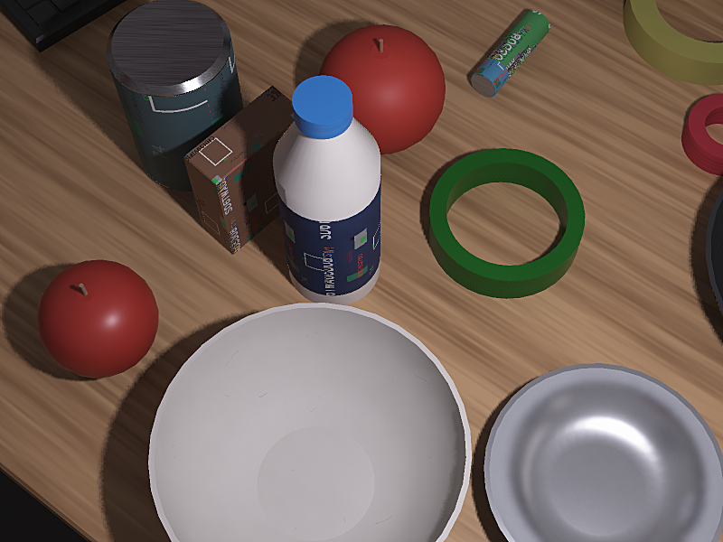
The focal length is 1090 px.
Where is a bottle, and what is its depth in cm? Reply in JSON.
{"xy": [329, 195], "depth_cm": 56.9}
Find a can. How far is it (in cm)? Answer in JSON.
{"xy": [173, 81], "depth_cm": 62.5}
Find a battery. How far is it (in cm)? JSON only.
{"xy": [510, 53], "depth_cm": 74.6}
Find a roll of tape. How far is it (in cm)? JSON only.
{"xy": [514, 172], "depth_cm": 70.9}
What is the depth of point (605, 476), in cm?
62.0
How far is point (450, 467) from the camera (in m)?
0.588
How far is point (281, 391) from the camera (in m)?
0.637
